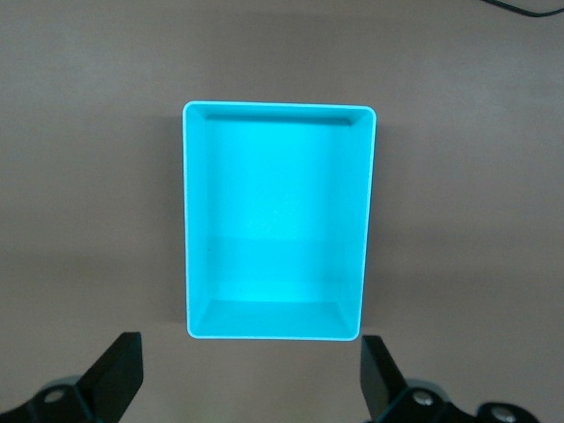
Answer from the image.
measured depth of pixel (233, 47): 535 mm
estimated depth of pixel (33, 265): 593 mm
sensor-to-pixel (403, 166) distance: 573 mm
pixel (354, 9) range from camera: 528 mm
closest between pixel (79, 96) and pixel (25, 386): pixel (79, 96)
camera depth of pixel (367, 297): 613 mm
